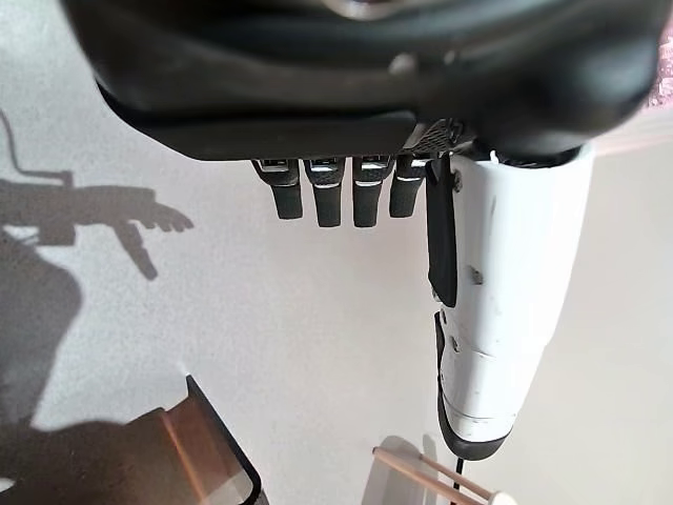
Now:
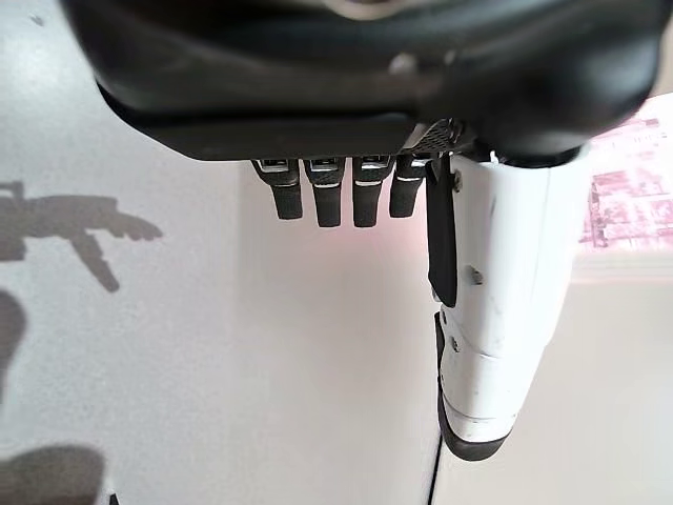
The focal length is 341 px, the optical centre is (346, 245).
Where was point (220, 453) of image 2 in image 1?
[276, 340]
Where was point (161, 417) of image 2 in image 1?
[216, 311]
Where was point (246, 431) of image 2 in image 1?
[296, 321]
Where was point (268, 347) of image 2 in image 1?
[302, 245]
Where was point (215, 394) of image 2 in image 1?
[260, 289]
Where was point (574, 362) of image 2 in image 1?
[616, 232]
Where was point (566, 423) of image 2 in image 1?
[607, 291]
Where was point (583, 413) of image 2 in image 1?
[624, 280]
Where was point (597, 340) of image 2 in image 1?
[641, 206]
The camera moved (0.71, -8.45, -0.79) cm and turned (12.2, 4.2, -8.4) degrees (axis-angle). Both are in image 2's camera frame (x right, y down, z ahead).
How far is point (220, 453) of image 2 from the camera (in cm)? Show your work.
Same point in image 1: (276, 340)
Lens distortion: small
Without the rotation = (276, 340) rotated by (-12.2, -4.2, 8.4) degrees = (222, 412)
Shift in y = 412 − 453 = -41 px
Pixels from centre = 412 − 245 = 167 px
Depth = (focal length × move down − pixels from centre × move ahead) / shift = (341 × (-8.45) − 167 × (-0.79)) / (-41) = (-2881.45 − (-131.93)) / (-41) = -2749.52 / (-41) = 67.1 cm
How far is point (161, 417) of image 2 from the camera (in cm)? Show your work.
Same point in image 1: (216, 311)
Lens distortion: small
Without the rotation = (216, 311) rotated by (-12.2, -4.2, 8.4) degrees = (162, 370)
Shift in y = 370 − 417 = -47 px
Pixels from centre = 370 − 245 = 125 px
Depth = (focal length × move down − pixels from centre × move ahead) / shift = (341 × (-8.45) − 125 × (-0.79)) / (-47) = (-2881.45 − (-98.75)) / (-47) = -2782.7 / (-47) = 59.2 cm
